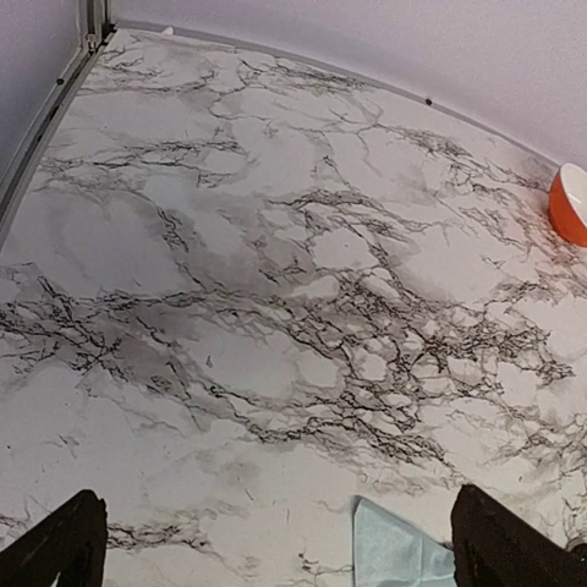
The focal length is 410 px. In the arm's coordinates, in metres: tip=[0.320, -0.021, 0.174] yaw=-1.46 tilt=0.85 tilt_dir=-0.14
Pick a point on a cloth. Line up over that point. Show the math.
Cloth: at (395, 555)
Spot straight below the gripper: (210, 482)
Gap right in the picture ≈ 0.131 m
Gap up in the picture ≈ -0.063 m
Picture right, in the arm's axes = (cos(yaw), sin(yaw)) = (cos(-1.46), sin(-1.46)) = (0.111, -0.994)
Picture up, in the arm's axes = (-sin(yaw), cos(yaw)) = (0.994, 0.111)
Move = gap right * picture right + gap up * picture up = 0.131 * (0.111, -0.994) + (-0.063) * (0.994, 0.111) = (-0.048, -0.137) m
Target = tip + move = (0.320, -0.021) + (-0.048, -0.137) = (0.272, -0.158) m
Length of the move = sqrt((-0.048)^2 + (-0.137)^2) = 0.145 m
Lined up before moving (within 0.02 m)? 0.145 >= 0.02, so no
